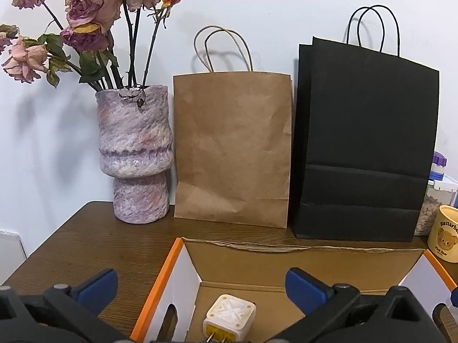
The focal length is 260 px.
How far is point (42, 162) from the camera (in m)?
0.581
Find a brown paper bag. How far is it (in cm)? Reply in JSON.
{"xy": [232, 146], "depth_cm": 43.3}
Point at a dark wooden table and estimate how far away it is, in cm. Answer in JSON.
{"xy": [80, 245], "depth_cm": 40.5}
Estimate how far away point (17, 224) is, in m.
0.689
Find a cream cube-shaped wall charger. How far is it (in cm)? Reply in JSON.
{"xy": [229, 318], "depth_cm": 23.5}
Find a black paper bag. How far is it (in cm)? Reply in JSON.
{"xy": [362, 139], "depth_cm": 34.8}
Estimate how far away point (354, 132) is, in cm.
34.7
